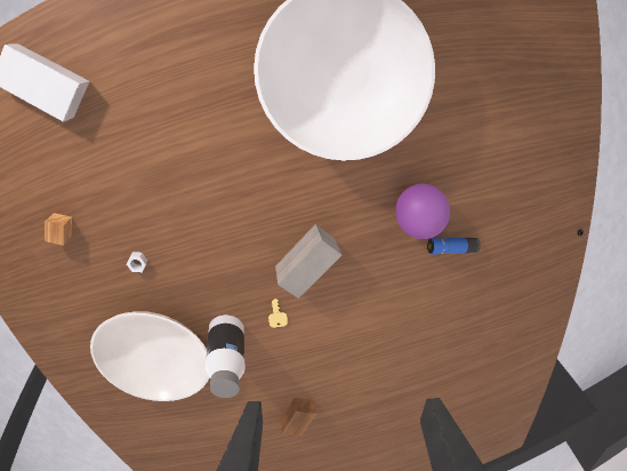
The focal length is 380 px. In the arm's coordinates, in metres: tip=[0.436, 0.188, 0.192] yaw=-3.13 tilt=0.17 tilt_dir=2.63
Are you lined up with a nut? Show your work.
Nut: pixel (139, 258)
Going straight down, the gripper lands at: (284, 188)
Offset right in the picture ≈ -0.156 m
Offset up in the picture ≈ -0.065 m
Picture right, in the arm's axes = (cos(yaw), sin(yaw)) = (cos(-3.13), sin(-3.13)) = (-1.000, -0.012)
Picture up, in the arm's axes = (-sin(yaw), cos(yaw)) = (0.012, -1.000)
Move = offset right × picture right + offset up × picture up = -0.156 × (-1.000, -0.012) + (-0.065) × (0.012, -1.000) = (0.155, 0.067) m
New position = tip + move = (0.436, 0.188) + (0.155, 0.067) = (0.591, 0.255) m
Length of the move = √(0.155² + 0.067²) = 0.169 m
Lined up (within 0.02 m)? 0.169 ≥ 0.02, so no
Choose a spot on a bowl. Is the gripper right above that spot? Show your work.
Bowl: pixel (344, 70)
Going straight down, the gripper lands at: (284, 188)
Offset right in the picture ≈ 0.056 m
Offset up in the picture ≈ 0.116 m
Picture right, in the arm's axes = (cos(yaw), sin(yaw)) = (cos(-3.13), sin(-3.13)) = (-1.000, -0.012)
Picture up, in the arm's axes = (-sin(yaw), cos(yaw)) = (0.012, -1.000)
Move = offset right × picture right + offset up × picture up = 0.056 × (-1.000, -0.012) + 0.116 × (0.012, -1.000) = (-0.055, -0.117) m
New position = tip + move = (0.436, 0.188) + (-0.055, -0.117) = (0.381, 0.071) m
Length of the move = √((-0.055)² + (-0.117)²) = 0.129 m
Lined up (within 0.02 m)? 0.129 ≥ 0.02, so no
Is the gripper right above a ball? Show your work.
Ball: pixel (423, 210)
Going straight down, the gripper lands at: (284, 188)
Offset right in the picture ≈ 0.128 m
Offset up in the picture ≈ -0.007 m
Picture right, in the arm's axes = (cos(yaw), sin(yaw)) = (cos(-3.13), sin(-3.13)) = (-1.000, -0.012)
Picture up, in the arm's axes = (-sin(yaw), cos(yaw)) = (0.012, -1.000)
Move = offset right × picture right + offset up × picture up = 0.128 × (-1.000, -0.012) + (-0.007) × (0.012, -1.000) = (-0.128, 0.005) m
New position = tip + move = (0.436, 0.188) + (-0.128, 0.005) = (0.308, 0.193) m
Length of the move = √((-0.128)² + 0.005²) = 0.128 m
Lined up (within 0.02 m)? 0.128 ≥ 0.02, so no
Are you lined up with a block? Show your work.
Block: pixel (307, 261)
Going straight down, the gripper lands at: (284, 188)
Offset right in the picture ≈ 0.019 m
Offset up in the picture ≈ -0.063 m
Picture right, in the arm's axes = (cos(yaw), sin(yaw)) = (cos(-3.13), sin(-3.13)) = (-1.000, -0.012)
Picture up, in the arm's axes = (-sin(yaw), cos(yaw)) = (0.012, -1.000)
Move = offset right × picture right + offset up × picture up = 0.019 × (-1.000, -0.012) + (-0.063) × (0.012, -1.000) = (-0.020, 0.063) m
New position = tip + move = (0.436, 0.188) + (-0.020, 0.063) = (0.416, 0.251) m
Length of the move = √((-0.020)² + 0.063²) = 0.066 m
Lined up (within 0.02 m)? 0.066 ≥ 0.02, so no
